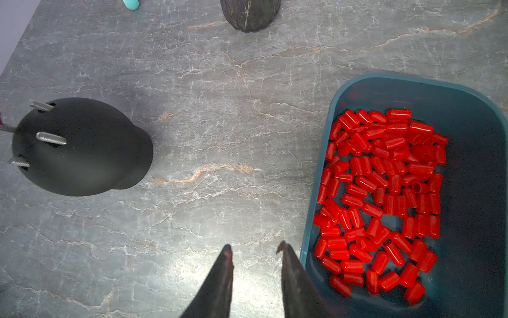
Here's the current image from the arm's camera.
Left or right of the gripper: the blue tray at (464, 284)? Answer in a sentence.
From the hand's current position, the blue tray at (464, 284) is to the right.
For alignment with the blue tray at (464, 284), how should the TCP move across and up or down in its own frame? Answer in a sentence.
To center the blue tray at (464, 284) on the tool axis, the gripper moves 20.2 centimeters right and 9.4 centimeters down.
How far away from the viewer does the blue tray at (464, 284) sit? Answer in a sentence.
The distance from the camera to the blue tray at (464, 284) is 17.3 centimeters.
